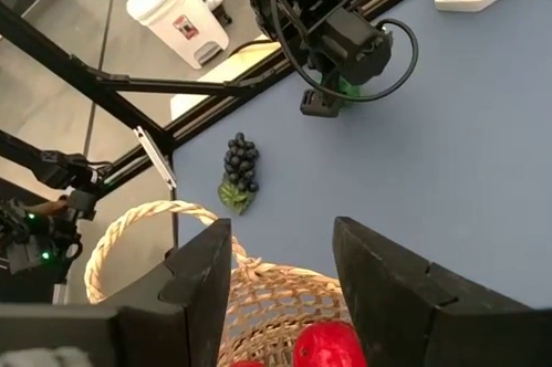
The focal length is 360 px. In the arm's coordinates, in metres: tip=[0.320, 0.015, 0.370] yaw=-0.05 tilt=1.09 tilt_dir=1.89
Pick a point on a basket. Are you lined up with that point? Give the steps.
Basket: at (283, 296)
Spot straight below the gripper: (466, 365)
Error right in the picture ≈ -0.160 m
Error up in the picture ≈ 0.074 m
Picture right, in the arm's axes = (cos(yaw), sin(yaw)) = (cos(-0.05), sin(-0.05)) = (0.999, -0.050)
Picture up, in the arm's axes = (-sin(yaw), cos(yaw)) = (0.050, 0.999)
Move = error right × picture right + error up × picture up = -0.160 × (0.999, -0.050) + 0.074 × (0.050, 0.999) = (-0.156, 0.082) m
Goal = tip + move = (0.320, 0.015) + (-0.156, 0.082) = (0.164, 0.097) m
Distance to move = √((-0.156)² + 0.082²) = 0.176 m
Lined up (within 0.02 m)? 0.176 ≥ 0.02, so no
